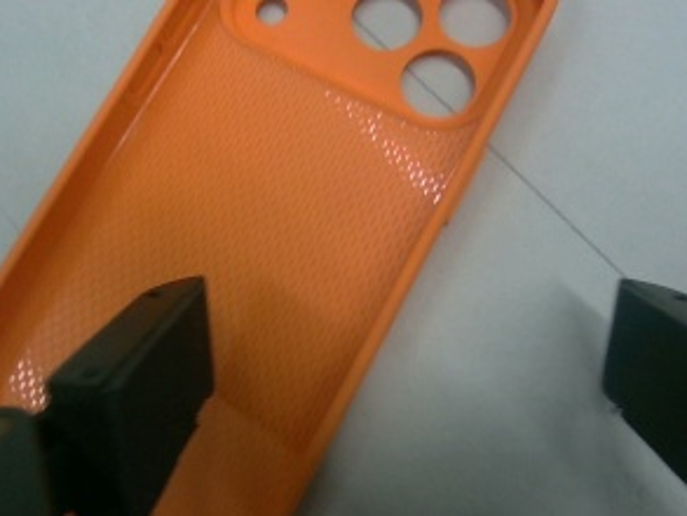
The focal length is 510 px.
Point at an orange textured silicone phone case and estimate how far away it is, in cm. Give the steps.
Position in the image: (252, 221)
Edge pixels: (75, 148), (392, 316)
Apparent span = √((392 - 75)² + (316 - 148)²) = 359 px
True span ≈ 7.6 cm
Distance = focal length × true span / apparent span = 510 × 7.6 / 359 = 10.8 cm
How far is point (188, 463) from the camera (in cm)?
10.3
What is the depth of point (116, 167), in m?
0.113
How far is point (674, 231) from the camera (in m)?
0.109
